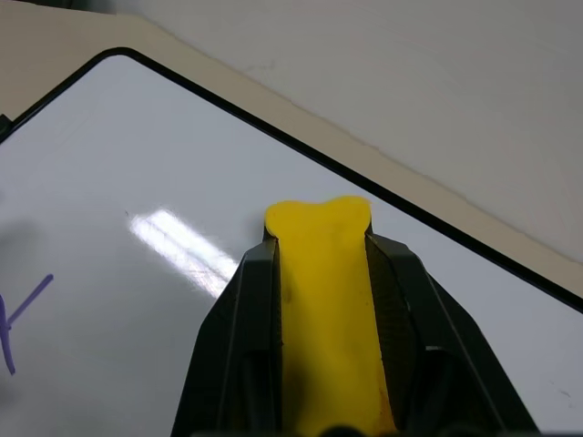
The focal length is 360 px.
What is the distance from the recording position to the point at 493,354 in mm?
63

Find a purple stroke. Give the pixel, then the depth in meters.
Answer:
[18, 313], 0.117 meters

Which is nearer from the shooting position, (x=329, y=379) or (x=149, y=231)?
(x=329, y=379)

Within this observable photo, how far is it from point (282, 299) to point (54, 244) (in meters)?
0.089

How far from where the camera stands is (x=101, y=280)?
0.121m

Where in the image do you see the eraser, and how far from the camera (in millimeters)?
[326, 300], 93 millimeters

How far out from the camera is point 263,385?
0.204ft

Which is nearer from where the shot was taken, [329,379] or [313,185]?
[329,379]

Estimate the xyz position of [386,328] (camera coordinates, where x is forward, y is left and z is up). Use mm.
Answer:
(80, -22, -25)

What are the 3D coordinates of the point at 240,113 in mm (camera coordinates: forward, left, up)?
(153, 20, 45)

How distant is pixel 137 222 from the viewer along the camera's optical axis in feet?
0.425

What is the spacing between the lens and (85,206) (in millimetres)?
132

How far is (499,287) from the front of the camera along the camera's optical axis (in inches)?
4.57

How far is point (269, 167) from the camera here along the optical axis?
0.448 ft

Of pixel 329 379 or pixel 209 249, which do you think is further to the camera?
pixel 209 249

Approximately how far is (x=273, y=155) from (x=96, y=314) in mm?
83

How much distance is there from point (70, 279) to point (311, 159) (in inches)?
3.81

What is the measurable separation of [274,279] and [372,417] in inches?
1.52

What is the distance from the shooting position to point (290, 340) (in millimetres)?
90
